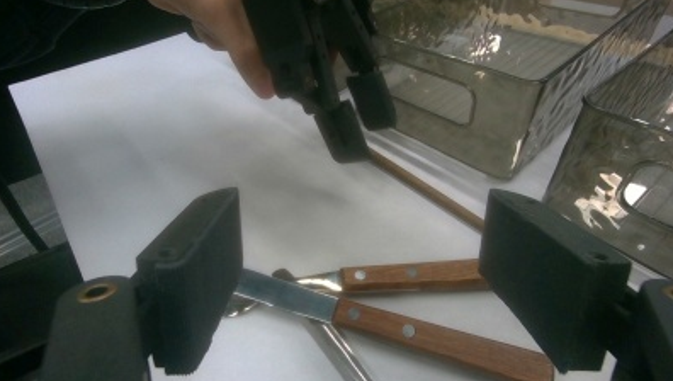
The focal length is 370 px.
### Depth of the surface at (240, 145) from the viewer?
311 mm

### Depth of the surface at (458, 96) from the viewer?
260 mm

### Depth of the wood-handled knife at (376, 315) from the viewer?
179 mm

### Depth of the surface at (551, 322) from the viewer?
76 mm

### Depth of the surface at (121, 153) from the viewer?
314 mm

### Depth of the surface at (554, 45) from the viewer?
406 mm

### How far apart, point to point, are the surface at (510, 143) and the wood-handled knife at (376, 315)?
139 mm

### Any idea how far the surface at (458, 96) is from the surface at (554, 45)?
232 mm

